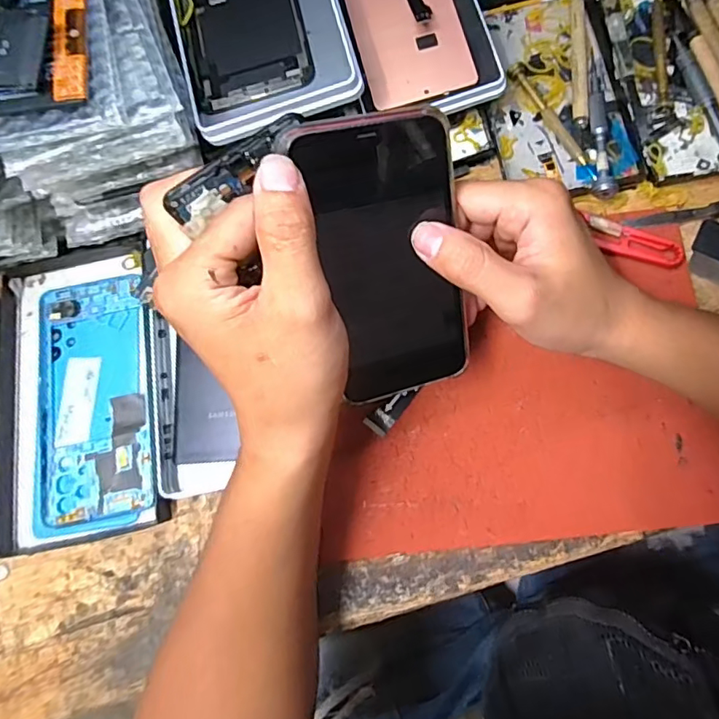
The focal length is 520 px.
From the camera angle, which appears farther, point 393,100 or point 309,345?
point 393,100

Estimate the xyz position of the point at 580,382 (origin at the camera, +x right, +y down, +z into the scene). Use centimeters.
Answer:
(14.5, 1.4, 32.0)

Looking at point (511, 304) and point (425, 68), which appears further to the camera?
point (425, 68)

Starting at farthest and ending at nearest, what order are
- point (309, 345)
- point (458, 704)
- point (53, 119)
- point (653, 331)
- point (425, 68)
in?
point (458, 704), point (425, 68), point (53, 119), point (653, 331), point (309, 345)

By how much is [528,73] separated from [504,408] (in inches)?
9.69

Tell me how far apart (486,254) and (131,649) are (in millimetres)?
325

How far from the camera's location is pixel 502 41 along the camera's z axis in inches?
14.20

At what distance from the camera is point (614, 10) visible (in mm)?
327

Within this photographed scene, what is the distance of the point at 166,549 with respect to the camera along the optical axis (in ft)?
1.24

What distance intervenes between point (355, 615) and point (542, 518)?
12.7 cm

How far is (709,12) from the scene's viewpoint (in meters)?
0.31

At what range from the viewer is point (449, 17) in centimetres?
32.5

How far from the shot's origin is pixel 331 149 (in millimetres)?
429

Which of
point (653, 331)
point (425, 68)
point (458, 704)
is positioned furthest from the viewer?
point (458, 704)

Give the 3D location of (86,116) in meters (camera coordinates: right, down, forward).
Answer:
(-0.132, -0.124, 0.280)

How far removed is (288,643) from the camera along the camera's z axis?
11.69 inches

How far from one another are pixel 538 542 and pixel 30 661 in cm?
31.8

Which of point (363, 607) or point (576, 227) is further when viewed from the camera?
point (363, 607)

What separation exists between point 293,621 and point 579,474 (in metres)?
0.18

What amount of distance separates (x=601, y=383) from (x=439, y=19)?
0.27 metres

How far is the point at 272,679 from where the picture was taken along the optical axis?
0.30m

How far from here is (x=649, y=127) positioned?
0.33 metres

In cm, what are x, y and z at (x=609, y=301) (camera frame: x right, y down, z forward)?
(12.7, -2.9, 24.2)
